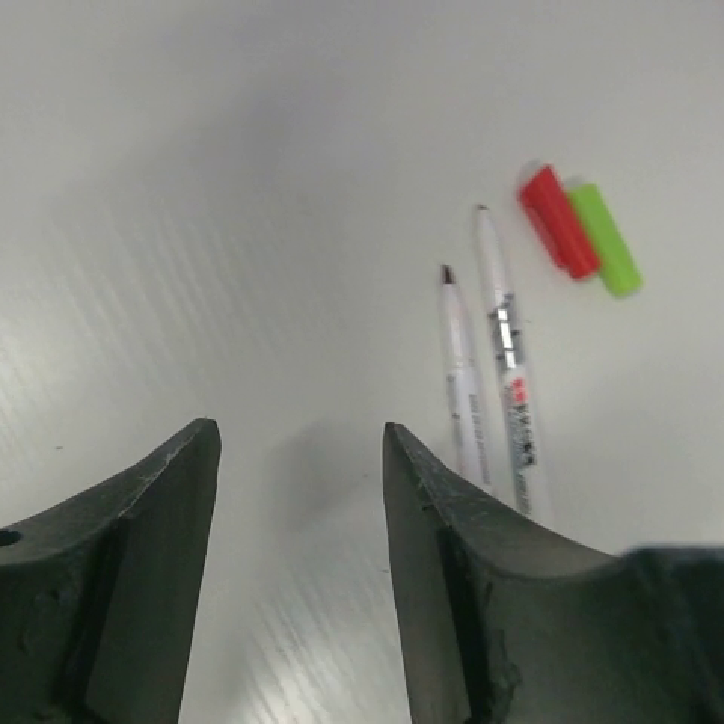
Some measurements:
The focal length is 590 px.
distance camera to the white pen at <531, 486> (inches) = 7.8
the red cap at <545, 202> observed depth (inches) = 8.2
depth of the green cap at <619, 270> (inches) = 8.2
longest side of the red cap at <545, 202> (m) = 0.039
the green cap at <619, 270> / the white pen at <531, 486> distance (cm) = 8.3
